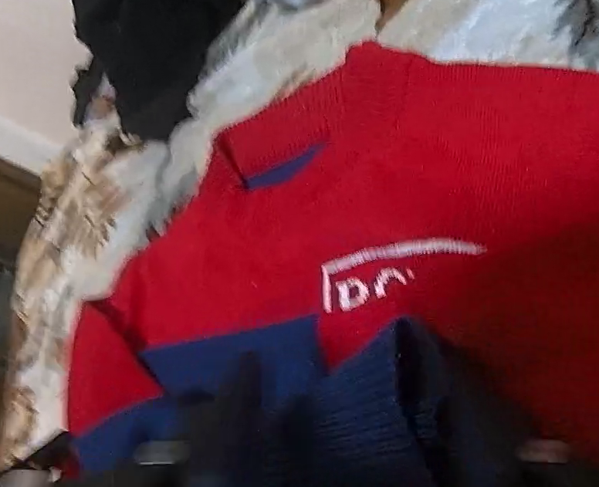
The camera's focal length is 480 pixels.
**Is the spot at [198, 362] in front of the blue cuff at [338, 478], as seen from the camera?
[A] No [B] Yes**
A

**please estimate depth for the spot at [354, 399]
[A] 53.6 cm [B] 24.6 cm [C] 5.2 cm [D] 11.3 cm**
D

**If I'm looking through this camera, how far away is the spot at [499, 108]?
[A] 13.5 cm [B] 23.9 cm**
A

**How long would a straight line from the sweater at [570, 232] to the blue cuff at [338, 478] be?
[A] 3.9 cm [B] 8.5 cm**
B

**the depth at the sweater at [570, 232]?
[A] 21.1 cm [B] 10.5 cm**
B

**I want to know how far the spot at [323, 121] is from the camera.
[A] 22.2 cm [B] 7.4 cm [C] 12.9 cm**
A

